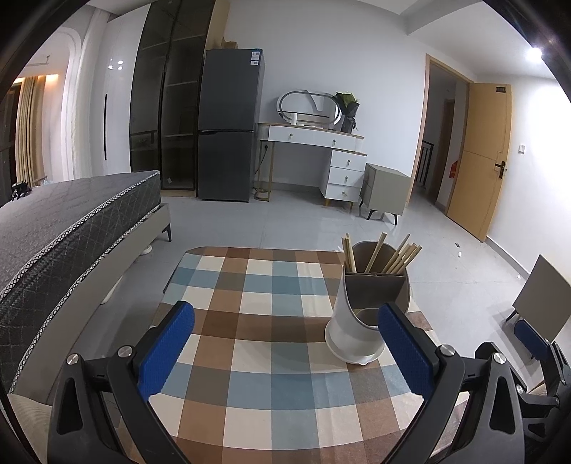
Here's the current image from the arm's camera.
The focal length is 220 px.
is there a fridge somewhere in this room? yes, there's a dark one standing against the back wall.
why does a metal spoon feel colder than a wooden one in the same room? metal conducts heat away from your hand faster than wood does, so it feels colder even at the same temperature.
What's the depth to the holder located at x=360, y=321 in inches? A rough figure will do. roughly 11 in
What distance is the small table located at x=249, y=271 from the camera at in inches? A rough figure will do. roughly 21 in
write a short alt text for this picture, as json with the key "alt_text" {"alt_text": "a fisheye view of a bright room with a checked tabletop in front, a white container of sticks on it, and a bed, fridge and vanity around the room"}
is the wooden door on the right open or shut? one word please open
